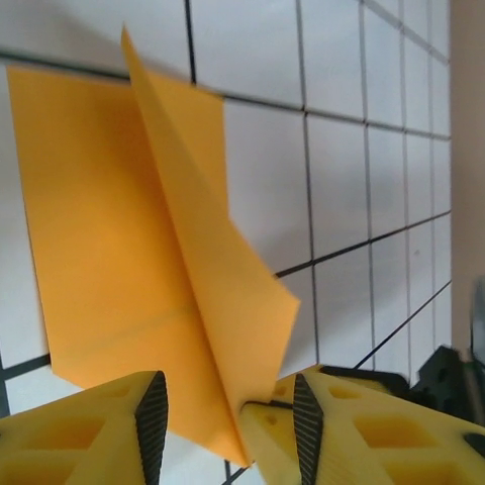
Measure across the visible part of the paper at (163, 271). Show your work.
Actual size ~ 17.7 cm
Endpoints: (123, 38), (193, 440)
Apparent size = sqrt((193 - 123)**2 + (440 - 38)**2) = 408 px
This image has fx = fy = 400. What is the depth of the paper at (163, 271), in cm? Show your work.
Depth = focal length * actual size / apparent size = 400 * 17.7 / 408 = 17.4 cm
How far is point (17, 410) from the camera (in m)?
0.13
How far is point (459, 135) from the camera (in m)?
0.59
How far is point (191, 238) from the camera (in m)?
0.15
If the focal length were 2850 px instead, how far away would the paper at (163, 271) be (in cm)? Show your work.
Depth = focal length * actual size / apparent size = 2850 * 17.7 / 408 = 123.6 cm
